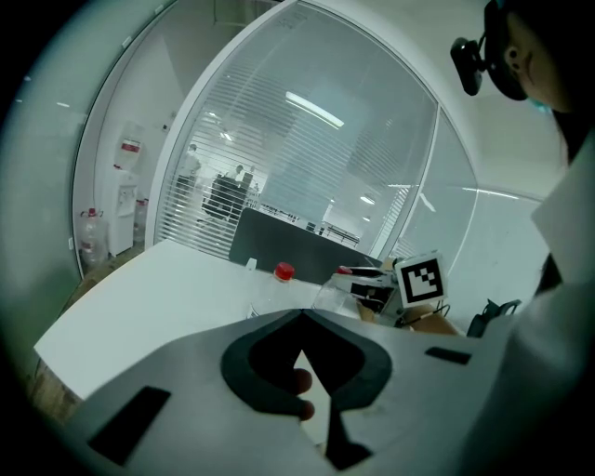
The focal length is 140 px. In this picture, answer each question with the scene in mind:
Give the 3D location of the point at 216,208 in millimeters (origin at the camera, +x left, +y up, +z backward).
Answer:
(357, 125, -533)

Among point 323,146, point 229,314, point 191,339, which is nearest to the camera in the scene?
point 191,339

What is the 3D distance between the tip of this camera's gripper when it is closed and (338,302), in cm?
18.7

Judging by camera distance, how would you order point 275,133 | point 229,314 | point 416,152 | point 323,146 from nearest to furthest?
point 229,314 < point 275,133 < point 323,146 < point 416,152

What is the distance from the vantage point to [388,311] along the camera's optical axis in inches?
7.09

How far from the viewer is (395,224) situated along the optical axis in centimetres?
79.6

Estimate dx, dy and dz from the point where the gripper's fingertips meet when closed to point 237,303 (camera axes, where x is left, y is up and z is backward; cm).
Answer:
(20.1, -14.5, -27.3)

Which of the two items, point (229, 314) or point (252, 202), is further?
point (252, 202)

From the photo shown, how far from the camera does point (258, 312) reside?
0.776 feet

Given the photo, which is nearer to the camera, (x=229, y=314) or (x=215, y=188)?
(x=229, y=314)

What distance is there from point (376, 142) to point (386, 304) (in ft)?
2.600

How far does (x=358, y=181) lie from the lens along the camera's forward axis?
66.4cm

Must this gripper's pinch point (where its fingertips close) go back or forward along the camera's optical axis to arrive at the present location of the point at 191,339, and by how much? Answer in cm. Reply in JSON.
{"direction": "back", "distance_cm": 6.1}

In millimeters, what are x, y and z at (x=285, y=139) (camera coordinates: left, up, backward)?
(65, 425, -530)

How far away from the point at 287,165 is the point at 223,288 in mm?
548

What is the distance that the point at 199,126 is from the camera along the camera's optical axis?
0.413 m

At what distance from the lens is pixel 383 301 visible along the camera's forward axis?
0.197 metres

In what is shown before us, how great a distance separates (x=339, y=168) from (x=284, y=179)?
273 millimetres

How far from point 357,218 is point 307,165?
38.4cm

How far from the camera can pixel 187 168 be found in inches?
18.00

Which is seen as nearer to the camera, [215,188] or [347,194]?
[215,188]

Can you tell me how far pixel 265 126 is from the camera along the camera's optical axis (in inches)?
19.23

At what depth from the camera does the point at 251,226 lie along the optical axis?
540 millimetres

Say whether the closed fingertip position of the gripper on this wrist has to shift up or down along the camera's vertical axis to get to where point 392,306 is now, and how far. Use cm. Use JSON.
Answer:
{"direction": "down", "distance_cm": 4.9}

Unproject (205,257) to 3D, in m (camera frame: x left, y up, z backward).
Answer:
(0.391, -0.081, -0.511)

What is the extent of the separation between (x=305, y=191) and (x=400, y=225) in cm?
64.1

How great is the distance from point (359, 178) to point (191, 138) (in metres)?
0.802
